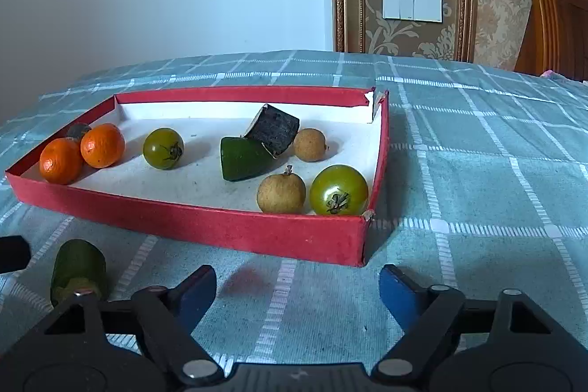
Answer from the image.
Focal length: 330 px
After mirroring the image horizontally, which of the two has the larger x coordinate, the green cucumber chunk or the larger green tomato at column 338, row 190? the green cucumber chunk
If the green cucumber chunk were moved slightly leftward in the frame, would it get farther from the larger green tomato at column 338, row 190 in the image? yes
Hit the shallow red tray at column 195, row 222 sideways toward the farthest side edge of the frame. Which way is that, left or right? right
